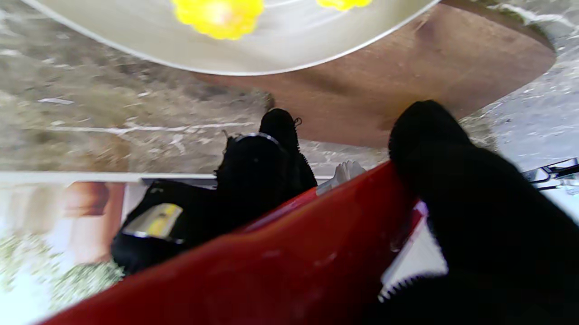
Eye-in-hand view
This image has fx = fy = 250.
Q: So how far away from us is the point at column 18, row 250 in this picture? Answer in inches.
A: About 17.0 in.
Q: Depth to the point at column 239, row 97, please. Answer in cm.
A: Somewhere near 26.2 cm.
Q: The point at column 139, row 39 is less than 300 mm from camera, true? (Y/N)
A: Y
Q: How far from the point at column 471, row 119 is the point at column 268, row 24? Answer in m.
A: 0.346 m
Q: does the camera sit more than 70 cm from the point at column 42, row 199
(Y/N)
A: N
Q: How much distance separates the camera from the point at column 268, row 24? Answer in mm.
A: Depth: 170 mm.
